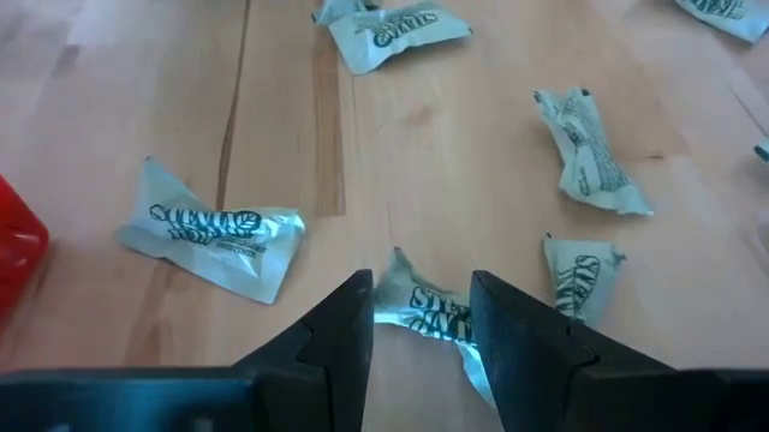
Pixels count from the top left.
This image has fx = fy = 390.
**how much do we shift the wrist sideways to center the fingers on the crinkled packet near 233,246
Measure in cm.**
Left 5.9 cm

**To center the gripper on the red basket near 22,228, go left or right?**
Left

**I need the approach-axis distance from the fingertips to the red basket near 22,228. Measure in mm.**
13 mm

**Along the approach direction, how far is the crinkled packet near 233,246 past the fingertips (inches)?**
0.7 in

